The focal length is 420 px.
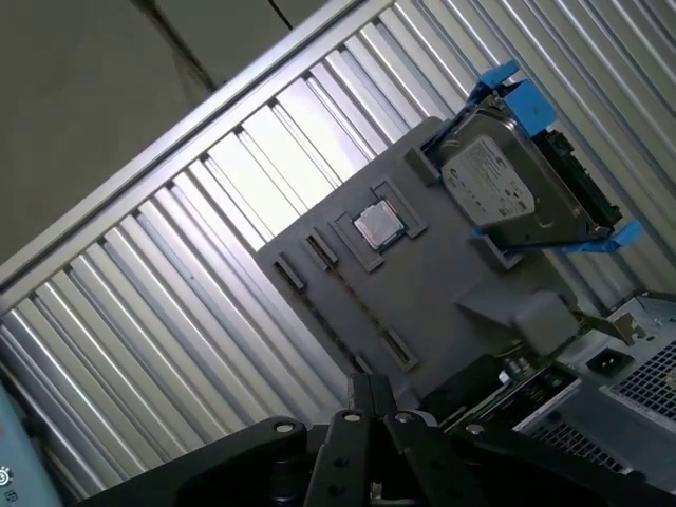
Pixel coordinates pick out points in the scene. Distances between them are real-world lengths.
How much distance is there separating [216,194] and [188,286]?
0.086 meters

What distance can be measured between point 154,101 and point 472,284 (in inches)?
43.23

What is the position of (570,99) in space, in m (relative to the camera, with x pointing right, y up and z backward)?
(0.211, 0.144, -0.376)

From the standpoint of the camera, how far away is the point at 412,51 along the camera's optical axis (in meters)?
0.374

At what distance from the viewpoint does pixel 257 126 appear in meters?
0.373

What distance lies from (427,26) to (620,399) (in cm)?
33.8

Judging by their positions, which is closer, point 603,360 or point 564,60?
point 603,360

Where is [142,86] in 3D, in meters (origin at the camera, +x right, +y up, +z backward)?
(-0.544, 0.477, -1.144)

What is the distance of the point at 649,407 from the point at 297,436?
28.2 centimetres

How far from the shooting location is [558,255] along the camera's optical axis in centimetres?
37.8

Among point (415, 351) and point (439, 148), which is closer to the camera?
point (439, 148)

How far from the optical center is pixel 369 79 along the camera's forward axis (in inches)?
14.71

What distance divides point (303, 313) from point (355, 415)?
258 mm

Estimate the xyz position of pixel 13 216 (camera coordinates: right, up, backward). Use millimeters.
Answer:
(-910, 119, -1153)

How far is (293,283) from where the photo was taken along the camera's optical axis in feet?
1.133

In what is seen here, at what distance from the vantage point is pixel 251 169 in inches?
14.71

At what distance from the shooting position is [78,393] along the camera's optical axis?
1.233 feet

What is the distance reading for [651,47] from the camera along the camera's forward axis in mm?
376

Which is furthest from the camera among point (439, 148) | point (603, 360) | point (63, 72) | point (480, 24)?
point (63, 72)

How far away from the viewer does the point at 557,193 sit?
0.228 meters

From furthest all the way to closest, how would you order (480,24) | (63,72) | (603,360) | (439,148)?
(63,72) > (480,24) > (603,360) > (439,148)

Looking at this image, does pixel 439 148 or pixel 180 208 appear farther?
pixel 180 208

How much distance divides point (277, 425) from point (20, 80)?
4.772ft
